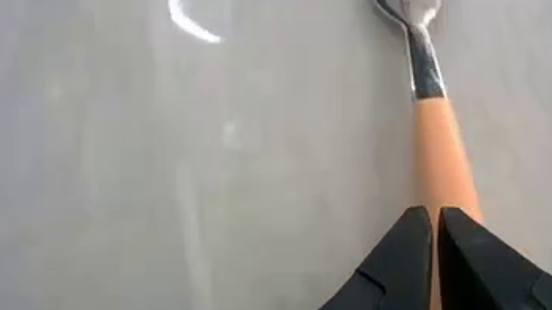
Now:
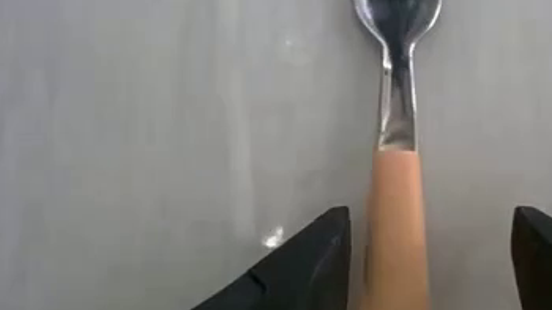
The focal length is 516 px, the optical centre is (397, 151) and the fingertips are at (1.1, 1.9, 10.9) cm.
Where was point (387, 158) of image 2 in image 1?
[423, 110]
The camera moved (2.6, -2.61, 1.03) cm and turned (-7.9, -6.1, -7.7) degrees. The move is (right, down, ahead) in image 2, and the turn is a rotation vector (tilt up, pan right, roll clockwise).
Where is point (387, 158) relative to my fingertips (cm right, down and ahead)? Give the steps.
In image 1: (423, 110)
Lens distortion: small
Corrected for the turn = (423, 110) rotated by (7.9, 6.1, 7.7) degrees = (490, 44)
Parallax in y = 44 - 158 = -114 px
Pixels from centre = 44 - 151 = -107 px
Depth = (focal length * move down - pixels from centre * move ahead) / parallax = (516 * (-2.61) - (-107) * 1.03) / (-114) = (-1346.76 - (-110.21)) / (-114) = -1236.55 / (-114) = 10.8 cm
Right of the camera = (x - centre x) * depth / focal length = (387 - 397) * 10.8 / 516 = -0.2 cm
Down from the camera = (y - centre y) * depth / focal length = (158 - 151) * 10.8 / 516 = 0.1 cm
Offset = (right, down, depth) - fingertips = (-0.2, 0.1, 10.8) - (1.1, 1.9, 10.9) = (-1.3, -1.8, -0.1) cm
Between the fingers? maybe
